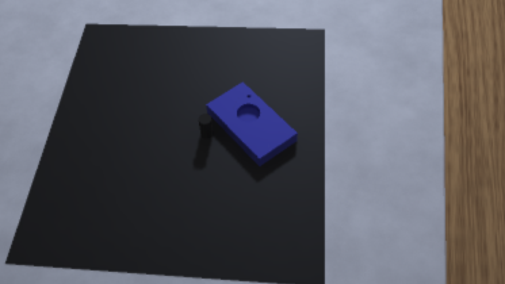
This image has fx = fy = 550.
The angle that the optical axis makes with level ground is 55 degrees.
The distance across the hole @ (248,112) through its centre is 1.1 in.
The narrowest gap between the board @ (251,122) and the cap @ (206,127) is 0.5 in.
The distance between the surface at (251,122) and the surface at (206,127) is 2.0 in.
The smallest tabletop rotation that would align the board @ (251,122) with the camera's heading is 37 degrees.
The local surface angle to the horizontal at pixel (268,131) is 0 degrees.
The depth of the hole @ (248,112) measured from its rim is 0.3 in.
